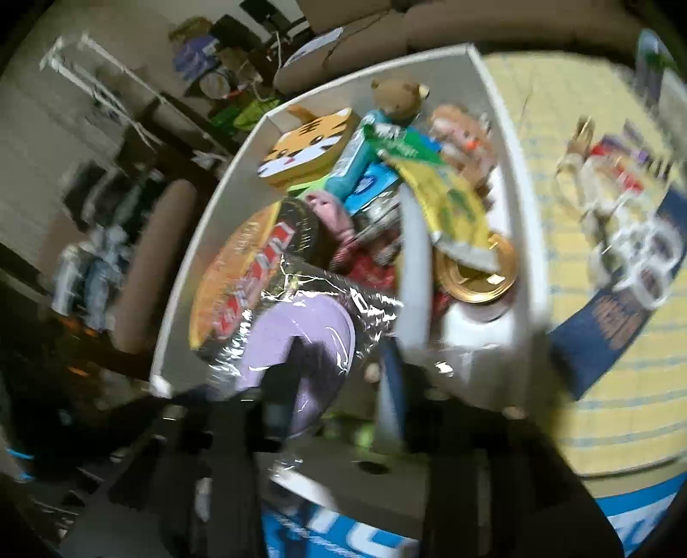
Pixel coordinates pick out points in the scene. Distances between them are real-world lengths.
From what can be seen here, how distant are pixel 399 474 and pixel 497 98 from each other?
26.8cm

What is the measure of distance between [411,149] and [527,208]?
0.12 metres

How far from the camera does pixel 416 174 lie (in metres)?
0.14

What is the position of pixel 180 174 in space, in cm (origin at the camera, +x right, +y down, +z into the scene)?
(-66.1, -42.6, 88.9)

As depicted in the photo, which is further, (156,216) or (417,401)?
(156,216)

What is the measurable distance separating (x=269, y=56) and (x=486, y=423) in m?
1.40

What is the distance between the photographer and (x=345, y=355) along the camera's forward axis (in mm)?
126

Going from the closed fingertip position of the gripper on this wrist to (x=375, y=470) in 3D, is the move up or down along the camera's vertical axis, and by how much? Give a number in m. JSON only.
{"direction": "down", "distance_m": 0.084}

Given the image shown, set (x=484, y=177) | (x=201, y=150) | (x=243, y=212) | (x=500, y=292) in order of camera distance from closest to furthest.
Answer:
(x=500, y=292) < (x=484, y=177) < (x=243, y=212) < (x=201, y=150)

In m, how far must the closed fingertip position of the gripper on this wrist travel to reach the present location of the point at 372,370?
0.02

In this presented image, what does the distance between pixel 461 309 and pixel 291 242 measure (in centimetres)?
14.0

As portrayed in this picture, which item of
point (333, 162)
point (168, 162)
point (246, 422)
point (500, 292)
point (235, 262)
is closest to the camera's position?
point (246, 422)

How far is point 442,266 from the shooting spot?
15.9cm

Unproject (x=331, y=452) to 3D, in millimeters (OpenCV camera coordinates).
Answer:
(-7, 122, 157)

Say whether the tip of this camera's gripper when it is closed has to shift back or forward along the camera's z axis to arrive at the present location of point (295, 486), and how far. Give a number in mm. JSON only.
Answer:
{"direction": "back", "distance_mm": 23}

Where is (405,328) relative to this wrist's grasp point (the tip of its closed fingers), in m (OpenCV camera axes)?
(0.036, -0.007, 0.022)

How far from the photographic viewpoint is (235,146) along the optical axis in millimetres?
1372

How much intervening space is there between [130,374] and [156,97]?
4.307 ft

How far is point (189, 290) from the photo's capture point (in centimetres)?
26.1

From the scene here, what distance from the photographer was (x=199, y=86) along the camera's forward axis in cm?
128.2

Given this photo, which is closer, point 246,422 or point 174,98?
point 246,422

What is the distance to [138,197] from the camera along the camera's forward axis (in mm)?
829

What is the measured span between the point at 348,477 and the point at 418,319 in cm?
10.3

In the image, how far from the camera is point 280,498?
148mm

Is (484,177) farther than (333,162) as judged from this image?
No

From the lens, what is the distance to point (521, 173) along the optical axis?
112 mm

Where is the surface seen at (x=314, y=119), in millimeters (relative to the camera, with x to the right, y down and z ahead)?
(-39, -229, 335)
